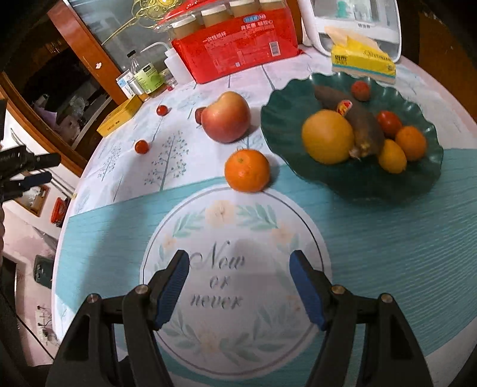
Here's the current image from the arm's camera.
Operator: Estimate where the big yellow-orange citrus is relative to the camera in 3D, returning x, y, z in millimeters with axes x right, y up, z backward.
Robot: (78, 60, -138)
Operator: Hey, could you tell me where the printed round medallion sits relative to the gripper camera? Give me x, y, z in millimeters, with the axes defined as x right, y up, z backward.
Robot: (-3, -65, -155)
Operator: With the camera at the origin and axes x right, y up, z backward, what are the coordinates of the red-and-yellow apple in millimeters?
Robot: (-13, 103, -196)
Operator: What is the position of the round orange mandarin in millimeters, measured from the camera along the axes x right, y up, z backward?
Robot: (7, 31, -162)
Operator: camera frame is x right, y up, z backward. where is the sticker, in millimeters?
Robot: (115, 108, -155)
